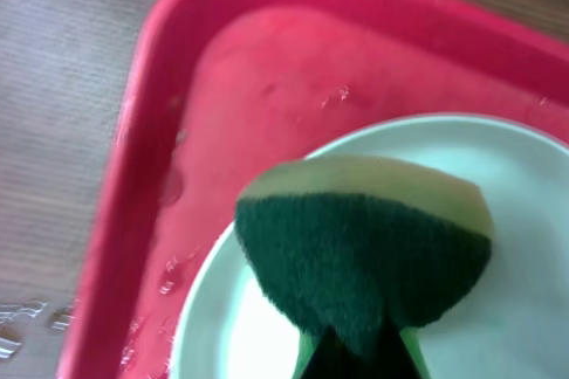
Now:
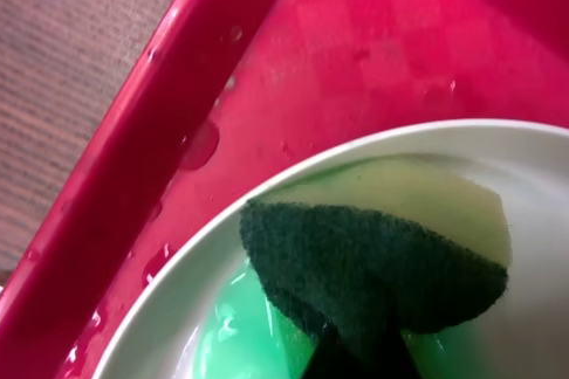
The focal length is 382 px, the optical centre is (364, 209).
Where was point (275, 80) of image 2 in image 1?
[212, 125]
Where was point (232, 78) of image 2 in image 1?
[180, 133]
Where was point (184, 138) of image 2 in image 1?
[159, 184]
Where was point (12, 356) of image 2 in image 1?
[87, 362]
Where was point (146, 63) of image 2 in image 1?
[118, 143]
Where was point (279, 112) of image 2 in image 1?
[221, 148]
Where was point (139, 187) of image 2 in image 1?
[138, 228]
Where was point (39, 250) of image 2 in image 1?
[84, 288]
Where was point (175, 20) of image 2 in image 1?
[128, 109]
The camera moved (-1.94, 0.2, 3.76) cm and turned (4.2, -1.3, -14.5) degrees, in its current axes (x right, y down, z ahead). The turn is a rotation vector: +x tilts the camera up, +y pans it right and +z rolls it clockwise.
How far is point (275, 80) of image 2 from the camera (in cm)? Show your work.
Same point in image 1: (212, 125)
Lens distortion: small
Without the rotation = (212, 125) rotated by (-4.2, 1.3, 14.5) degrees = (246, 121)
Disparity in y = 121 − 80 = 41 px
Pixels from centre = 121 − 209 = -88 px
Depth = (focal length × move down − pixels from centre × move ahead) ÷ disparity = (382 × 0.2 − (-88) × 3.76) ÷ 41 = (76.4 − (-330.88)) ÷ 41 = 407.28 ÷ 41 = 9.9 cm
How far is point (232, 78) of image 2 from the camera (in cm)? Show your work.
Same point in image 1: (180, 133)
Lens distortion: small
Without the rotation = (180, 133) rotated by (-4.2, 1.3, 14.5) degrees = (214, 121)
Disparity in y = 121 − 78 = 43 px
Pixels from centre = 121 − 209 = -88 px
Depth = (focal length × move down − pixels from centre × move ahead) ÷ disparity = (382 × 0.2 − (-88) × 3.76) ÷ 43 = (76.4 − (-330.88)) ÷ 43 = 407.28 ÷ 43 = 9.5 cm
